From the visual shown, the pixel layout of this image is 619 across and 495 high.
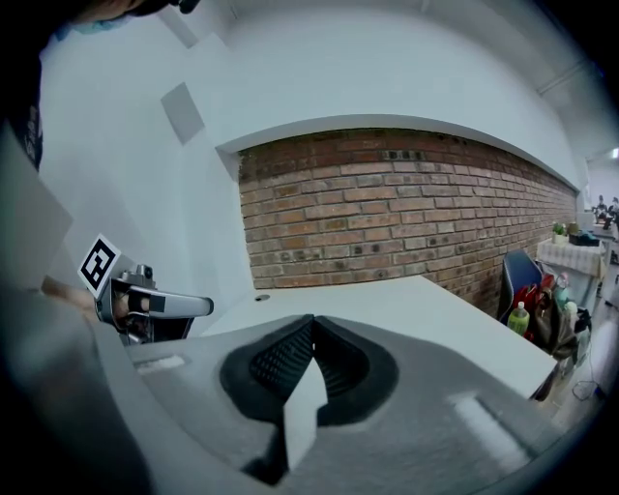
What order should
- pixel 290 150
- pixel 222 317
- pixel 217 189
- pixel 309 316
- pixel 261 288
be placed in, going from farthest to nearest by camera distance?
pixel 261 288 > pixel 290 150 > pixel 217 189 > pixel 222 317 > pixel 309 316

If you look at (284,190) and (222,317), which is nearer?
(222,317)

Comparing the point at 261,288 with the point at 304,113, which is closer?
the point at 304,113

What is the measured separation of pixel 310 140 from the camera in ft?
1.969

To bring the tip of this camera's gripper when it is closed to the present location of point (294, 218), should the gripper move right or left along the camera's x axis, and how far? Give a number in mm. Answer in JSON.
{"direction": "left", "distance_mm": 67}

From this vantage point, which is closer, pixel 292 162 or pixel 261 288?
pixel 292 162

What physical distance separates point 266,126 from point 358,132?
41.2 centimetres

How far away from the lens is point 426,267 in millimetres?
593

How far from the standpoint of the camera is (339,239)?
0.629 meters

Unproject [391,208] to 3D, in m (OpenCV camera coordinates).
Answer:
(0.353, -0.161, 0.591)

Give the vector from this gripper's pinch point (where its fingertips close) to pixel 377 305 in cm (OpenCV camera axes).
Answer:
(22.2, 14.2, 32.5)

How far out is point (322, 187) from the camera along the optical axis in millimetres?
617

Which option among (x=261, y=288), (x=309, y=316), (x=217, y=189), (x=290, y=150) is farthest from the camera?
(x=261, y=288)

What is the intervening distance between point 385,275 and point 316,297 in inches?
12.99

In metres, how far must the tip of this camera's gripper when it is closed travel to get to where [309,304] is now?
0.429

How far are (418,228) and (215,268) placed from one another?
86.9 centimetres

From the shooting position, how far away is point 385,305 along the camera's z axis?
1.391 ft

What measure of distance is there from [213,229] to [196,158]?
30.9cm

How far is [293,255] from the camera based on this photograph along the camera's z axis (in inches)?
25.91

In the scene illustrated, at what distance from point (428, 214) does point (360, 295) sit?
497mm

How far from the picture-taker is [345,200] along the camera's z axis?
2.006ft

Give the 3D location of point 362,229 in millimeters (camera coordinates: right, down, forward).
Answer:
(221, -66, 614)

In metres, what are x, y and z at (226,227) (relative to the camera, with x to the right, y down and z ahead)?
(-0.359, -0.073, 0.574)

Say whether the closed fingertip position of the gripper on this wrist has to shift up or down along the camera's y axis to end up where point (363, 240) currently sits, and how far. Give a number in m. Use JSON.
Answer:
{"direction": "up", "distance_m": 0.073}

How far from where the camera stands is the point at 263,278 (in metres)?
0.686

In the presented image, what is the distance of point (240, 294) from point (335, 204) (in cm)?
57.7

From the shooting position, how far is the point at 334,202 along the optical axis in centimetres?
61.8
